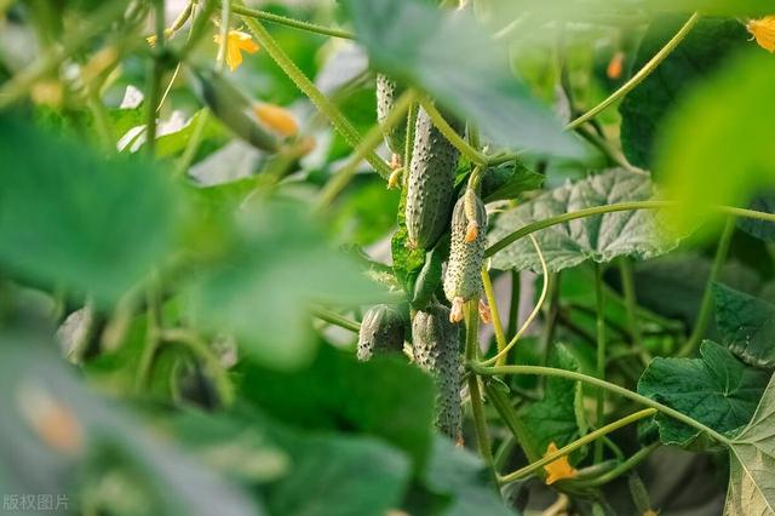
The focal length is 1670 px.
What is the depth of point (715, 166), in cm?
82.3
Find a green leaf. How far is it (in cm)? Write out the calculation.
Pixel: (276, 285)
Edge pixels: (199, 321), (339, 253)
Apparent span = √((339 - 199)² + (321 - 253)²) = 156 px
Actual span ≈ 8.2 cm
Depth = focal length · actual span / apparent span = 1670 · 8.2 / 156 = 87.8 cm
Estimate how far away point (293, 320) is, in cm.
85.4
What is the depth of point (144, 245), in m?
0.86
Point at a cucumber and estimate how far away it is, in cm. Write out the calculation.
Pixel: (429, 184)
Edge pixels: (425, 248), (426, 113)
Apparent span = √((426 - 425)² + (248 - 113)²) = 135 px
Actual span ≈ 10.6 cm
Depth = focal length · actual span / apparent span = 1670 · 10.6 / 135 = 131.1 cm
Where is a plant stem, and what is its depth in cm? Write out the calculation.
Pixel: (600, 385)
Edge pixels: (469, 363), (730, 441)
Apparent span = √((730 - 469)² + (441 - 363)²) = 272 px
Actual span ≈ 21.7 cm
Depth = focal length · actual span / apparent span = 1670 · 21.7 / 272 = 133.2 cm
